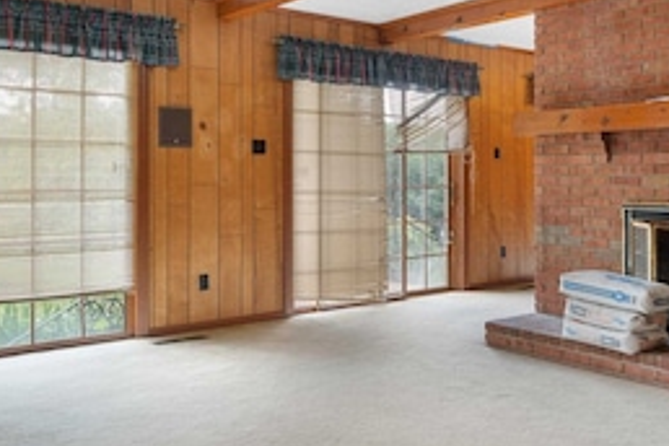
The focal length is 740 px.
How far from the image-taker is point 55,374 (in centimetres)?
442

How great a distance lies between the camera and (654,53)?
436 centimetres

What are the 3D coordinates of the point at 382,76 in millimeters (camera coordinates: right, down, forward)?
(427, -1238, 6157)

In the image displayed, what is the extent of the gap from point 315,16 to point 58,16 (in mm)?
1989

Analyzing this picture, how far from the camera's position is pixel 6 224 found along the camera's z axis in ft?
15.6

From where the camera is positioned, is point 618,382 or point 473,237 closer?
point 618,382

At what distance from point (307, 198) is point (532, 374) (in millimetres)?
2524

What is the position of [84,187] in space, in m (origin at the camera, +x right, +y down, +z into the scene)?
(-1.58, -0.24, 5.02)

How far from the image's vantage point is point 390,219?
6592mm

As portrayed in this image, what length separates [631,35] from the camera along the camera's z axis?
14.8ft

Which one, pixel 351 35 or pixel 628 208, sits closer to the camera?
pixel 628 208

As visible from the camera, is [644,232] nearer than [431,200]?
Yes

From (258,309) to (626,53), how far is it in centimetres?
324

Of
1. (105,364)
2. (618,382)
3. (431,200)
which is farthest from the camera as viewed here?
(431,200)

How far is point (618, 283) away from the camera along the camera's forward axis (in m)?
4.06

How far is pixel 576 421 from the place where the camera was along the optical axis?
331cm

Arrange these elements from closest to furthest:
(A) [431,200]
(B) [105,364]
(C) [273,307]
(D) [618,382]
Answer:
(D) [618,382]
(B) [105,364]
(C) [273,307]
(A) [431,200]

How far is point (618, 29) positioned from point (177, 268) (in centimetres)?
341

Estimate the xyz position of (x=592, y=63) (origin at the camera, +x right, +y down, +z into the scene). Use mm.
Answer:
(1748, -1076, 4770)

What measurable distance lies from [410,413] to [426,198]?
3.58m

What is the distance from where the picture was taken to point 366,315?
5913mm

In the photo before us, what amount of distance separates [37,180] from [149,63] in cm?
103

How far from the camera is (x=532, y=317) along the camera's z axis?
195 inches
